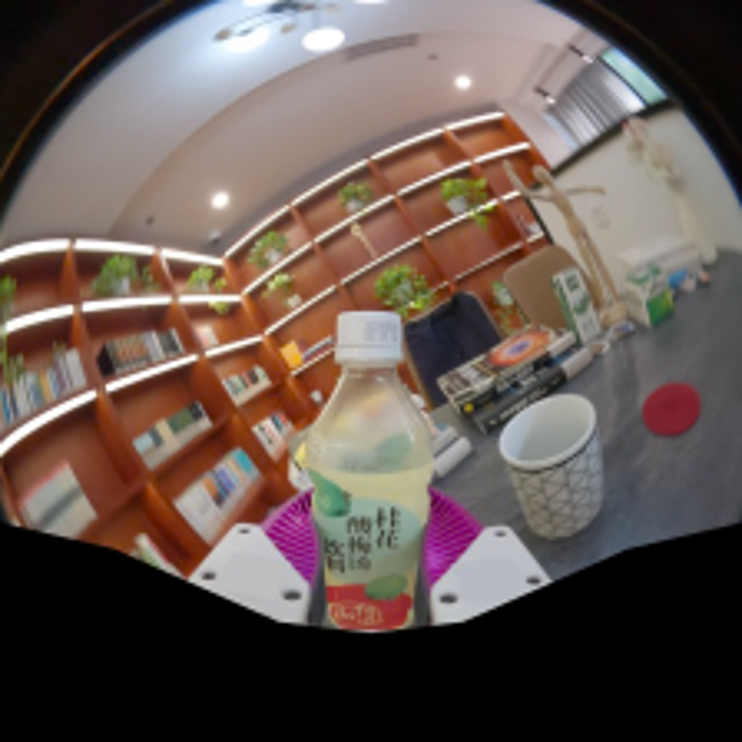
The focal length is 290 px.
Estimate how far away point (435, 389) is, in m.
1.017
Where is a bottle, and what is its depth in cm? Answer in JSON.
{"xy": [366, 481], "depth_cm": 9.5}
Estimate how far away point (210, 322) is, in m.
2.160
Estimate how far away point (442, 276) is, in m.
2.274
